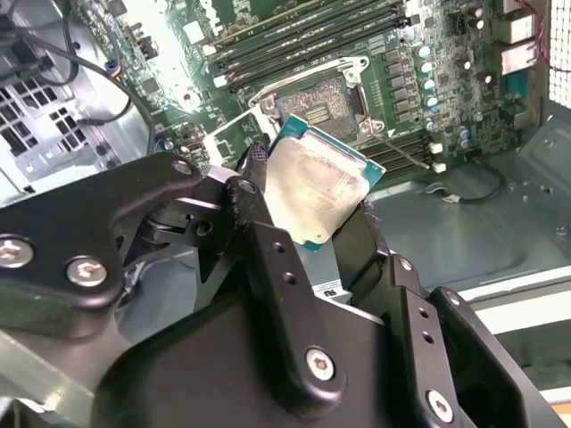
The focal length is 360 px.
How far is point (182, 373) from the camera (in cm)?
5.6
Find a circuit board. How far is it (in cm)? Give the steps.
Pixel: (376, 71)
Edges: (134, 89), (526, 89)
Apparent size = 526 − 134 = 392 px
Actual size ≈ 31.7 cm
Distance = focal length × actual size ÷ apparent size = 360 × 31.7 ÷ 392 = 29.1 cm
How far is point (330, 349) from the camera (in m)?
0.07
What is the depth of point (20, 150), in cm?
25.4
